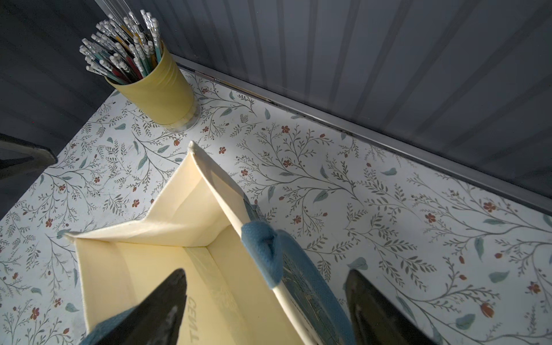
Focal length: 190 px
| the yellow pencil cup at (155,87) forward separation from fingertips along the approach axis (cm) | 29 |
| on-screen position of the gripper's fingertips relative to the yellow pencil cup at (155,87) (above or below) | below |
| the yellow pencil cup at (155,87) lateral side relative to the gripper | left |
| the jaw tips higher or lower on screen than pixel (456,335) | higher |
